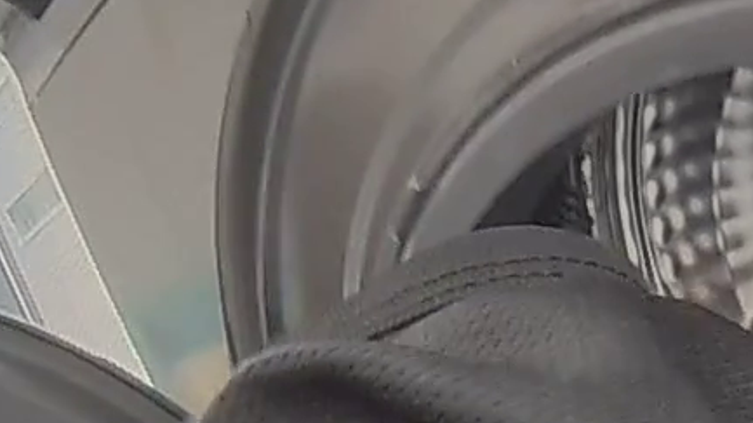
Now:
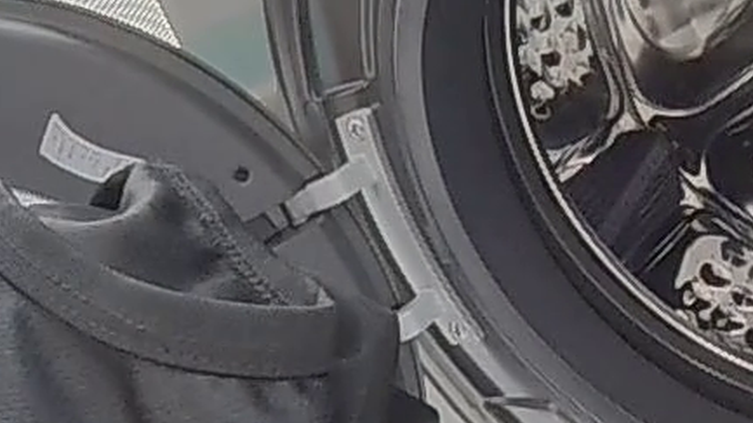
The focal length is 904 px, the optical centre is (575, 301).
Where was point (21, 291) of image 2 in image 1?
moved
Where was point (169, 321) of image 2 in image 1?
moved
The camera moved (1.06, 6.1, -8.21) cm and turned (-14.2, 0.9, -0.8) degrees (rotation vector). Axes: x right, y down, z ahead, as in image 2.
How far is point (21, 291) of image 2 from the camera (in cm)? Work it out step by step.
Same point in image 1: it moved, so can't triangulate
Depth by eye: about 14.7 cm
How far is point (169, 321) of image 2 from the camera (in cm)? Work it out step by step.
Same point in image 1: it moved, so can't triangulate
Depth by eye: about 15.2 cm
